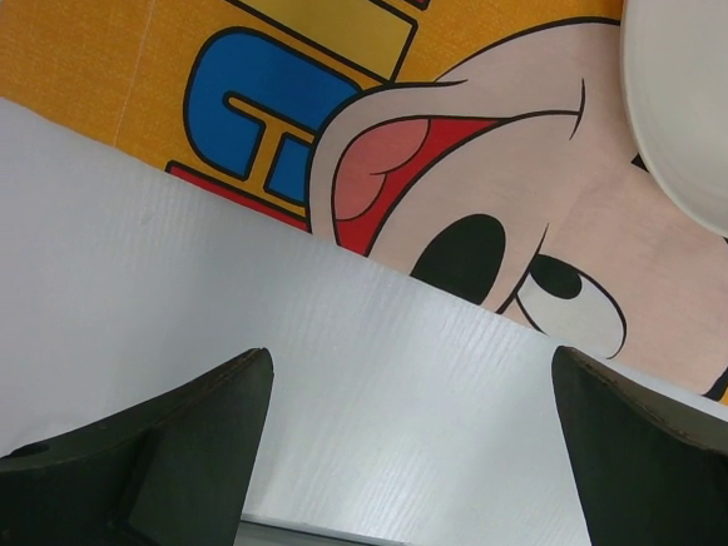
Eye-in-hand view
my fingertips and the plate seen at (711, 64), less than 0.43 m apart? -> yes
